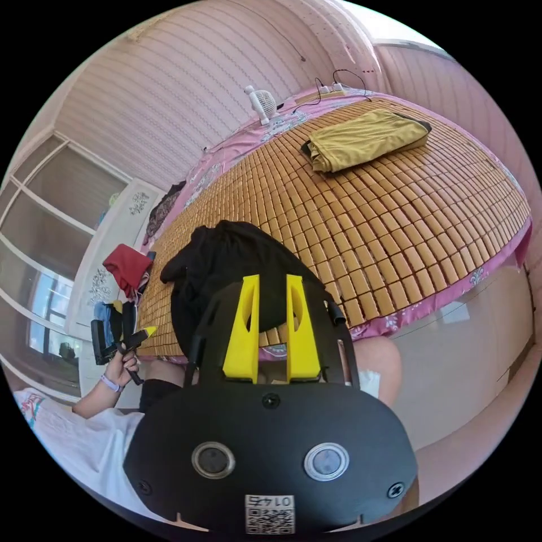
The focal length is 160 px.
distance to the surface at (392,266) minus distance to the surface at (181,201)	-70 cm.
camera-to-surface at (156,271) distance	65 cm.
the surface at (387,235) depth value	19 cm.
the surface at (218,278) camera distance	35 cm.
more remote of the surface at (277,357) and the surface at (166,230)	The surface at (166,230).
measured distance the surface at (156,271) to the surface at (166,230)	32 cm.
